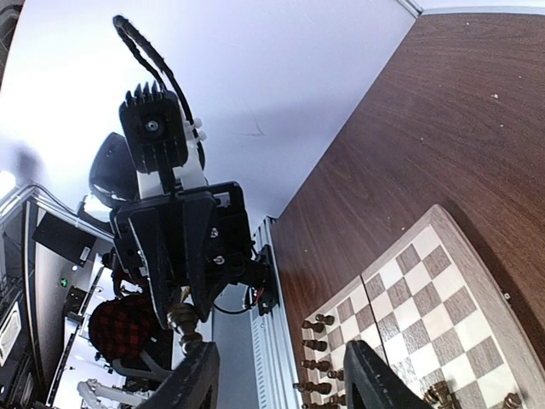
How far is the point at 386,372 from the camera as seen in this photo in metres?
0.068

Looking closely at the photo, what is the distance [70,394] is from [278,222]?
10.548ft

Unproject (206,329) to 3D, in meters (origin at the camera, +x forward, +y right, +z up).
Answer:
(0.840, -0.223, -0.402)

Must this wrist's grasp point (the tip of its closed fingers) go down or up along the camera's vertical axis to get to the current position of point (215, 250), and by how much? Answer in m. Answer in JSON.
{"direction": "up", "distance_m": 0.023}

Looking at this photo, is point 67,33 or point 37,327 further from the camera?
point 37,327

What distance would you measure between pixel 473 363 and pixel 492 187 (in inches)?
7.82

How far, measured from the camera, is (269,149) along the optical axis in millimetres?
740

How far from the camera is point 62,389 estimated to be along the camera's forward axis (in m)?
2.029

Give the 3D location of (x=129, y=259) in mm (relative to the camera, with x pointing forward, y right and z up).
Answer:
(191, -108, -42)

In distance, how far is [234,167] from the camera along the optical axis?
760 mm

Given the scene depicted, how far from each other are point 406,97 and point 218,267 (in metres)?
0.486

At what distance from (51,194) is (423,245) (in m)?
0.971

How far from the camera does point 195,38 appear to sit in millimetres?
571

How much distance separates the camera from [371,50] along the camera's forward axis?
0.628 metres

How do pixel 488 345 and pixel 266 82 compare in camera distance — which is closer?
pixel 488 345

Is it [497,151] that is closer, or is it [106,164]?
[106,164]

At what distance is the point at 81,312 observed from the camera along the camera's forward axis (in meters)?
3.240

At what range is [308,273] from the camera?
547 millimetres

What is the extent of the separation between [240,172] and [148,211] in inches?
23.87

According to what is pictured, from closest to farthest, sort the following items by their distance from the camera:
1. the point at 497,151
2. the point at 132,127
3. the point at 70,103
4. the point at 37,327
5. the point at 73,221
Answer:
1. the point at 132,127
2. the point at 497,151
3. the point at 70,103
4. the point at 73,221
5. the point at 37,327

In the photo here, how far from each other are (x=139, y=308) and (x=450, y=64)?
5.304ft

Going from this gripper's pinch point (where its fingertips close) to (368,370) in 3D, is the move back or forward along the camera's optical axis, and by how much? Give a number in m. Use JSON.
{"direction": "back", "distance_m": 0.020}

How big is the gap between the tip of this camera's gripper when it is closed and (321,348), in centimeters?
32.4

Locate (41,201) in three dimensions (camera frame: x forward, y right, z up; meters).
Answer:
(0.707, -0.748, 0.002)

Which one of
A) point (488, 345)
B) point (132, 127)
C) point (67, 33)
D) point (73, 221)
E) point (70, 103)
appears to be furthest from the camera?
point (73, 221)

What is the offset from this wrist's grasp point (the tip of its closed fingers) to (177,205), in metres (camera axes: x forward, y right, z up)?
(0.088, -0.066, 0.052)

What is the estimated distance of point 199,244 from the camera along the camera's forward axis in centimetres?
15.7
